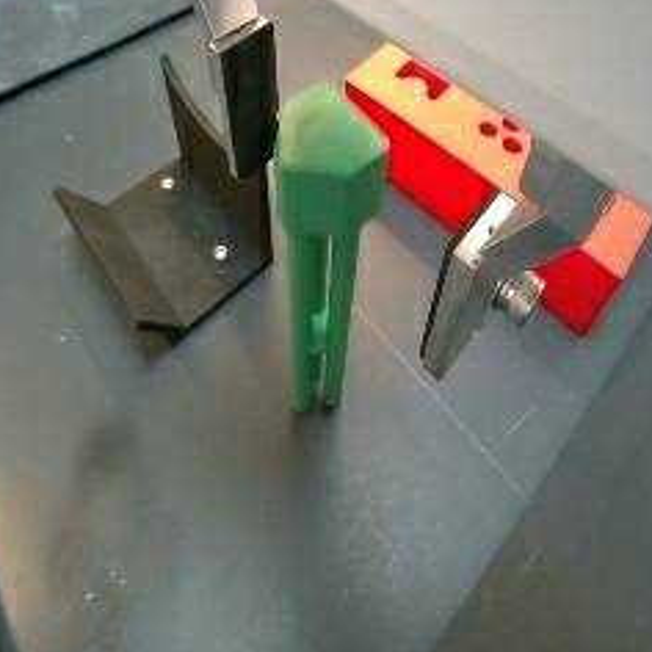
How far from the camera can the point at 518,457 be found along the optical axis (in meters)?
0.266

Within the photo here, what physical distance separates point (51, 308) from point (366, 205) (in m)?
0.253

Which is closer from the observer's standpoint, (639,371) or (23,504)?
(23,504)

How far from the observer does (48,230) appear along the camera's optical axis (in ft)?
1.095

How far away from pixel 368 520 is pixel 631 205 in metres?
0.238

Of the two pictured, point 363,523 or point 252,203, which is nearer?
point 363,523

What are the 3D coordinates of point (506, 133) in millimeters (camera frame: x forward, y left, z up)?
(323, -136, 108)

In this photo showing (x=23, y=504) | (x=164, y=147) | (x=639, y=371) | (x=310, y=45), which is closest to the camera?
(x=23, y=504)

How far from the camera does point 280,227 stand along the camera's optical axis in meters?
0.344

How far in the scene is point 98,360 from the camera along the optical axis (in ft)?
0.937

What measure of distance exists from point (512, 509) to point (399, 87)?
248mm

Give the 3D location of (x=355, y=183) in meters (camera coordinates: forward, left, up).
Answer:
(0.155, -0.010, 0.038)

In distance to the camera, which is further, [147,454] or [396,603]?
[147,454]

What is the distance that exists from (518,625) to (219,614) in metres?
0.146

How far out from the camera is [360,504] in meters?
0.251

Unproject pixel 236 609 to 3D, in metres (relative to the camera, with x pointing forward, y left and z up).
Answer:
(0.225, 0.047, -0.111)

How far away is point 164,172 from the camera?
1.167 ft

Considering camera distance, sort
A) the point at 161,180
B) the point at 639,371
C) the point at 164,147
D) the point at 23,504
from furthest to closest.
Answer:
the point at 164,147
the point at 161,180
the point at 639,371
the point at 23,504

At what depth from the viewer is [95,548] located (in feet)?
0.769

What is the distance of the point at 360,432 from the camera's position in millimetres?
270

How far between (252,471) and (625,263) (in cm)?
25.1

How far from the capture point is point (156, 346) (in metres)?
0.292

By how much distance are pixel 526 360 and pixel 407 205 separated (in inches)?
5.17
